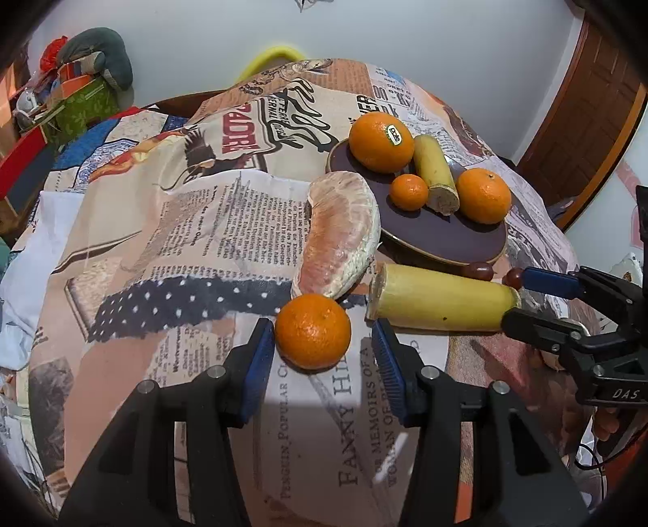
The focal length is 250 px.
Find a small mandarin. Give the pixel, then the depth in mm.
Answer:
(409, 191), 192 mm

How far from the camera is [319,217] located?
0.155 meters

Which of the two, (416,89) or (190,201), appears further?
(416,89)

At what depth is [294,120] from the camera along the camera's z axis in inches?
12.09

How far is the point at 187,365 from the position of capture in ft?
0.353

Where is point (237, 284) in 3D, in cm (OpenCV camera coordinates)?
(-4.9, 1.3, 13.5)

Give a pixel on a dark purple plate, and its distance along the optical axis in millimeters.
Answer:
(437, 239), 192 millimeters

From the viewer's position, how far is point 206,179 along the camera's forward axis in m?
0.184

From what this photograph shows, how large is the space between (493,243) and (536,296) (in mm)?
71

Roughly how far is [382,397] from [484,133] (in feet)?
7.205

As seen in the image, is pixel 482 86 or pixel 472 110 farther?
pixel 472 110

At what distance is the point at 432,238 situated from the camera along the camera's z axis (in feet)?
0.627

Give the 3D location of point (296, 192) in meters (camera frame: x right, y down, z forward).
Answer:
(-0.023, -0.055, 0.194)

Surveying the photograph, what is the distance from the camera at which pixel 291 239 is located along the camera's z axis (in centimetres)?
16.4

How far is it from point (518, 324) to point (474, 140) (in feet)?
1.609

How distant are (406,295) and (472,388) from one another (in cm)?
6.8

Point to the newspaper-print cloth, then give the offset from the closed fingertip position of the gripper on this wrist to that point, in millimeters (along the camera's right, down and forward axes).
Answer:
[194, 227], offset (-89, -58, 23)

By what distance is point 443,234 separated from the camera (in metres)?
0.199

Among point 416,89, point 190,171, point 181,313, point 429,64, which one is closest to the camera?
point 181,313

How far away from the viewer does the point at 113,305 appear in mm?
121

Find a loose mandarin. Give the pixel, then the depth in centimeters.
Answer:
(312, 332), 10.4 centimeters

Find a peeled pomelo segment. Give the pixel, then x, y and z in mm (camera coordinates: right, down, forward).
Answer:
[340, 239], at (9, -13, 144)
